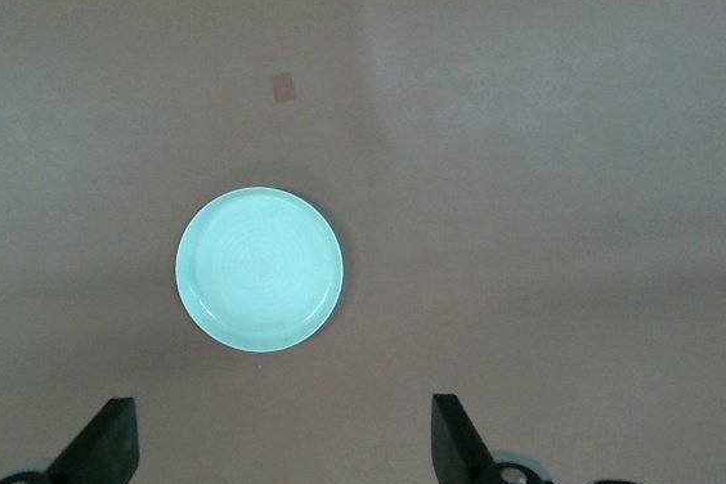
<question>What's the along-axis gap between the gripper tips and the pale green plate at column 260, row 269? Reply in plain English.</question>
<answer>Ignoring sideways offset, the pale green plate at column 260, row 269 is ahead of the fingertips along the gripper's pointing direction by 0.399 meters.</answer>
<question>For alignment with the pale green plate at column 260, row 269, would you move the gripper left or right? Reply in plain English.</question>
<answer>To center on the pale green plate at column 260, row 269, the arm must translate left.</answer>
